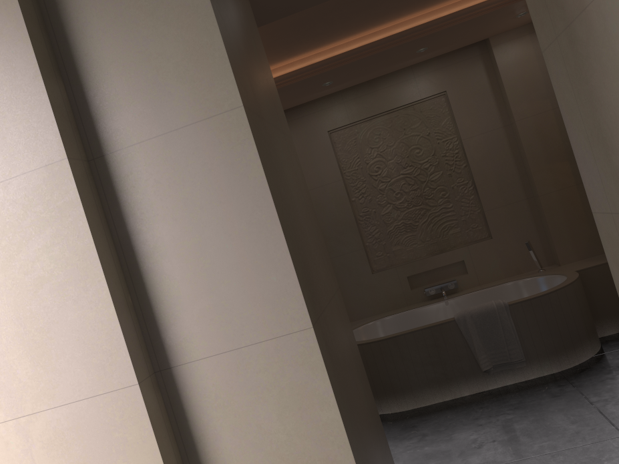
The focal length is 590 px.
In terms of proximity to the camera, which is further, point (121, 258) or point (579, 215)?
point (579, 215)

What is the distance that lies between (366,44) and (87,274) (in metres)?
3.18

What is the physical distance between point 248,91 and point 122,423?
1.00 metres

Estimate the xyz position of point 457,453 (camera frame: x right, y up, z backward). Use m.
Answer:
(0.82, -1.23, -3.28)

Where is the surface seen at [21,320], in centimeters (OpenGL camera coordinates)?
(-79, -24, -161)

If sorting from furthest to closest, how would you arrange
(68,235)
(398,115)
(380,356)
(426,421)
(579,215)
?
(398,115) → (579,215) → (380,356) → (426,421) → (68,235)

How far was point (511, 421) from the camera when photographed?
11.4 ft

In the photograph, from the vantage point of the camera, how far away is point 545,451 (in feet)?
9.85

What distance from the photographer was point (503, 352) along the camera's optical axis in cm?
405

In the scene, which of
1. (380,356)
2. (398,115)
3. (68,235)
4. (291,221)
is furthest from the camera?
(398,115)

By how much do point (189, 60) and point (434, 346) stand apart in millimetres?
3073

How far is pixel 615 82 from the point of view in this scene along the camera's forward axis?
171 centimetres

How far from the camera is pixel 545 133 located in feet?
15.9

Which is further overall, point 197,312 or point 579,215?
point 579,215

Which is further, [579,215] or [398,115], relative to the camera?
[398,115]

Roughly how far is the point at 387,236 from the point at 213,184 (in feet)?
12.3

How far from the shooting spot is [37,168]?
1585mm

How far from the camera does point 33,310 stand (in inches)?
63.2

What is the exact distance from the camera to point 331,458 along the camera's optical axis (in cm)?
162

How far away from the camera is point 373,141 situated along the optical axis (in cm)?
523

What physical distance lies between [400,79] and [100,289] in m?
4.09

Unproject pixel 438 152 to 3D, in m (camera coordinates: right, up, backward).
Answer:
(1.12, 0.69, -5.16)

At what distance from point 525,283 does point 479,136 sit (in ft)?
4.23
